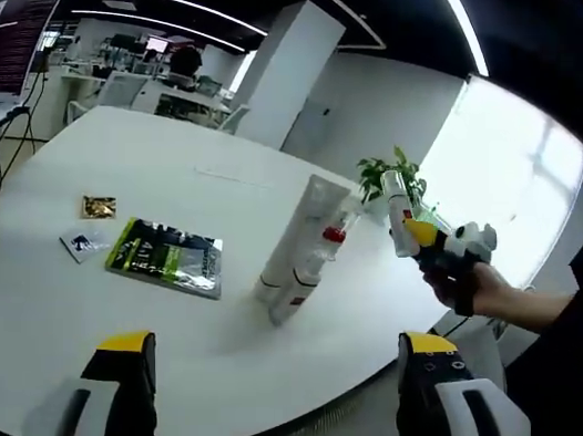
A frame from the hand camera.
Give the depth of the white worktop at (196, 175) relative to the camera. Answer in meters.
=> about 0.563 m
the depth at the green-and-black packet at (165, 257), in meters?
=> about 0.288 m
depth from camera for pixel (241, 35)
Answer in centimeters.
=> about 471.7 cm
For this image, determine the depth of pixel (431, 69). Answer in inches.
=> about 87.7 in
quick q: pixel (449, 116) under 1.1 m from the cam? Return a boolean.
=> false
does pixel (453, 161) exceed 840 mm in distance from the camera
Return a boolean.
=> true
